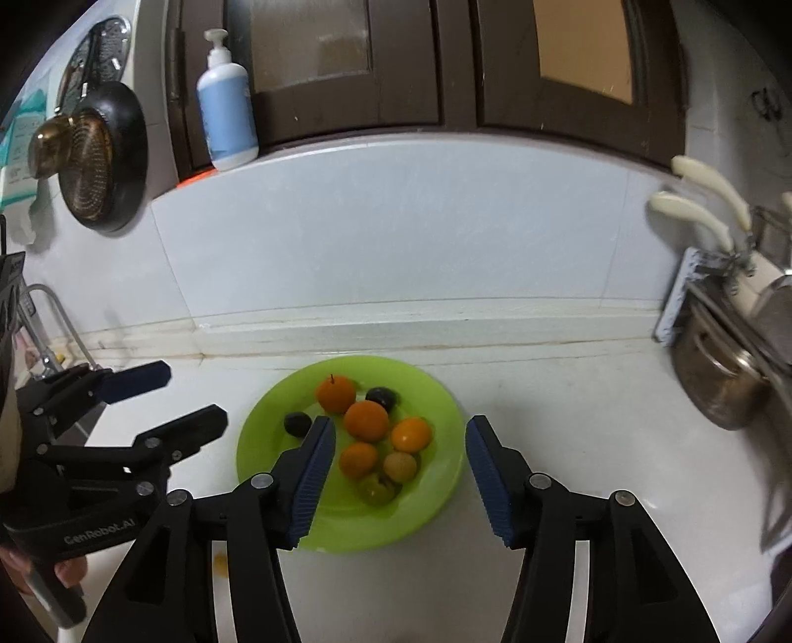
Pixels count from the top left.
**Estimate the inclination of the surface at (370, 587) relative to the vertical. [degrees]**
about 90°

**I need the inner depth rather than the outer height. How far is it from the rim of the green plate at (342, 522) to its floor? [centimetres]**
about 1.6 centimetres

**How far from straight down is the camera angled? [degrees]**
about 55°

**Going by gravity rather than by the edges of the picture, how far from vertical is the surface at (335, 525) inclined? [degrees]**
about 71°

